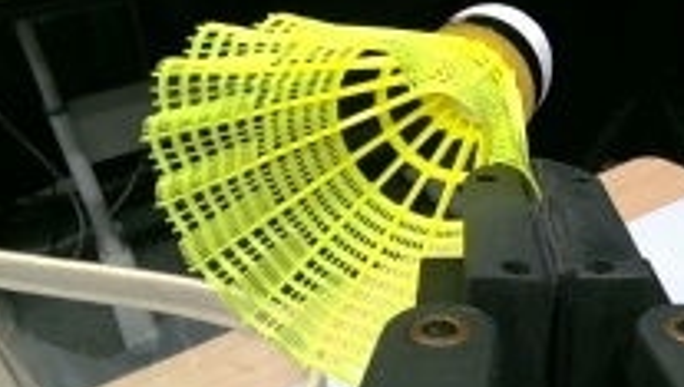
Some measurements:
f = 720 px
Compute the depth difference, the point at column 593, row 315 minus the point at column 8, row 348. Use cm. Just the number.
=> -15.1
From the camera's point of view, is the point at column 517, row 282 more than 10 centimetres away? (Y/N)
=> N
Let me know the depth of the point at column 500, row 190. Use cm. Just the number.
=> 11.0
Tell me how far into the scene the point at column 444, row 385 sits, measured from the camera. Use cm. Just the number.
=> 6.5
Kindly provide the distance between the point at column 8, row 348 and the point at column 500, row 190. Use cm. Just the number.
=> 17.5
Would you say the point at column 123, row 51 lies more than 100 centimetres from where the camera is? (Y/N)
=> Y
